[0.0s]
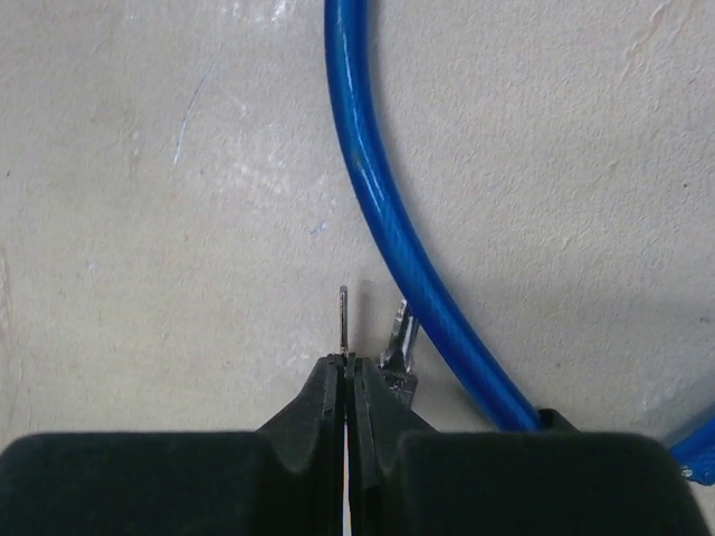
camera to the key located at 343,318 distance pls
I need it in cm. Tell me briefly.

Somewhere near 15.9 cm.

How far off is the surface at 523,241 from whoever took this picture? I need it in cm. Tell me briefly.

14.6 cm.

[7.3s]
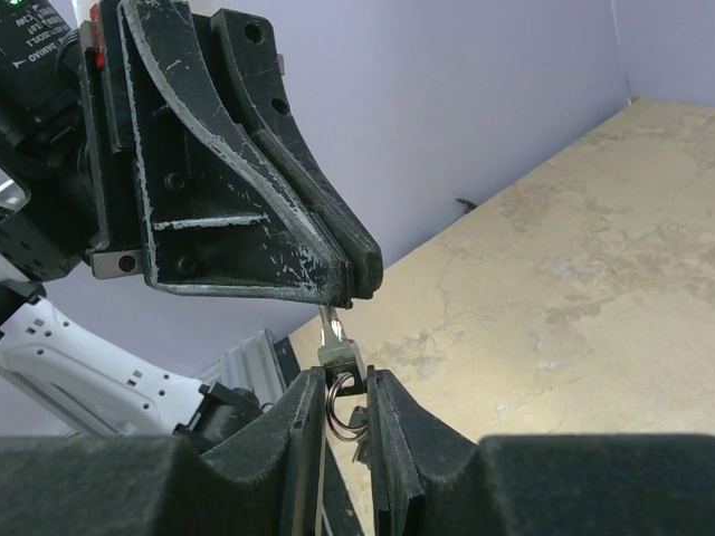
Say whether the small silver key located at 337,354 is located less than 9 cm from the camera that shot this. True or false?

False

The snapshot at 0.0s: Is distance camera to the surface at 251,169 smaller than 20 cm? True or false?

True

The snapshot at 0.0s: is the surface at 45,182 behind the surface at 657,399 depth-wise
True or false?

True

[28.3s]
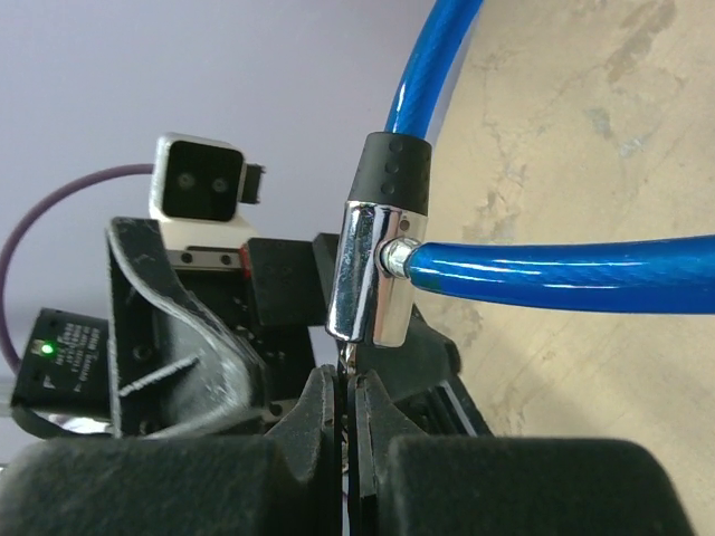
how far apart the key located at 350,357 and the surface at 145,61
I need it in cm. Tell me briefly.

Roughly 56.3 cm in a straight line.

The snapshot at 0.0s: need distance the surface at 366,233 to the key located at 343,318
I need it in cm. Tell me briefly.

Roughly 2.9 cm in a straight line.

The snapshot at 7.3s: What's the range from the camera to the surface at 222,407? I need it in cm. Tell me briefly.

47.4 cm or so.

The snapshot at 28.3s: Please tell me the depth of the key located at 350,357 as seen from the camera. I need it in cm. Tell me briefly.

About 13.8 cm from the camera.

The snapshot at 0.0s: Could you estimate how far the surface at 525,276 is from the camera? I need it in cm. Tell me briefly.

Estimated at 14.7 cm.

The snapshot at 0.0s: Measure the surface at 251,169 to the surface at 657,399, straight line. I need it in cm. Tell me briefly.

Somewhere around 14.5 cm.

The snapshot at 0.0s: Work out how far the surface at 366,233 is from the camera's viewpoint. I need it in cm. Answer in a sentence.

It's about 15.5 cm away.

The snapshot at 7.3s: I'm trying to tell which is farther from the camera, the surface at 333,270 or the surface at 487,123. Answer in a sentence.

I think the surface at 487,123.

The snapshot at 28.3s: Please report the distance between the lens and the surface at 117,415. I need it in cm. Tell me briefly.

Approximately 17.6 cm.

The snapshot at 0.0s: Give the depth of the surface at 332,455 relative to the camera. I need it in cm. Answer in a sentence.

The surface at 332,455 sits about 7.4 cm away.

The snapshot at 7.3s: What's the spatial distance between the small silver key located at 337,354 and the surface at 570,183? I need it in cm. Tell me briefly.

Close to 67.7 cm.

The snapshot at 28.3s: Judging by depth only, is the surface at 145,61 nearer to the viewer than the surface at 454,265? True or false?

False

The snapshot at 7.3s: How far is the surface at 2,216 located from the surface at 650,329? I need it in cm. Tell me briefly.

Best guess: 54.2 cm.

